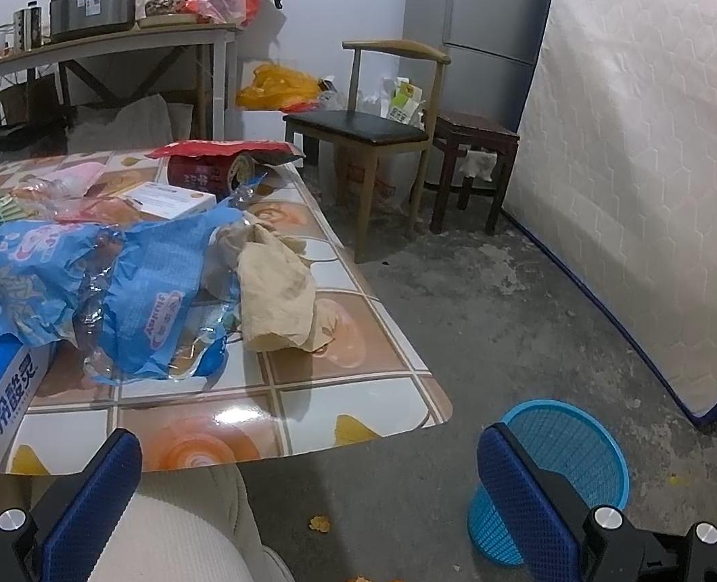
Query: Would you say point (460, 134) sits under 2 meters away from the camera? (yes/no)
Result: Yes
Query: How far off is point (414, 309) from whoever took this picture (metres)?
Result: 1.17 meters
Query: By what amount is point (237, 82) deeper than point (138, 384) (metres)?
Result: 1.83 meters
